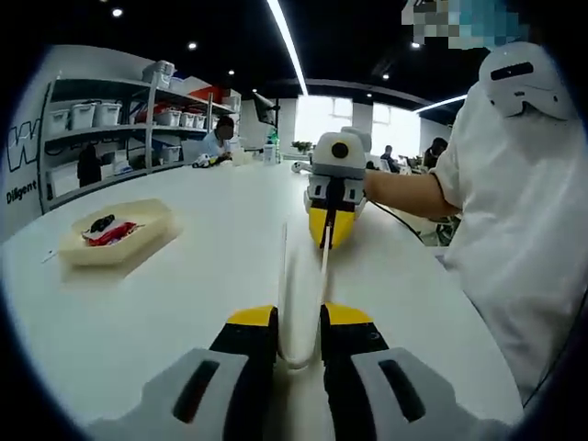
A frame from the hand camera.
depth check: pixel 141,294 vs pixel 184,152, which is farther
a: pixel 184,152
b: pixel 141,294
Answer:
a
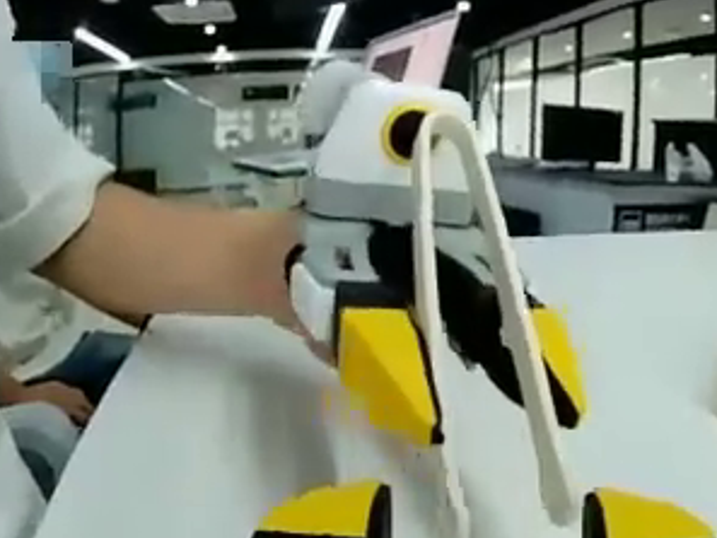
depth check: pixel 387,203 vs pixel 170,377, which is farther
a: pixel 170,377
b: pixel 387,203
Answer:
a
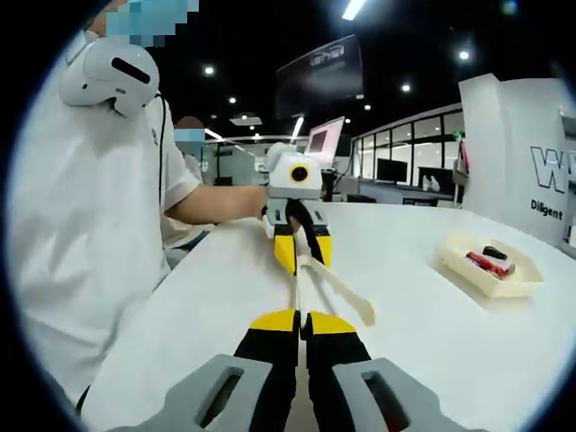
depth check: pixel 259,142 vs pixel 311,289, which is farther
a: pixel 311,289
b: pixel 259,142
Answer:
b
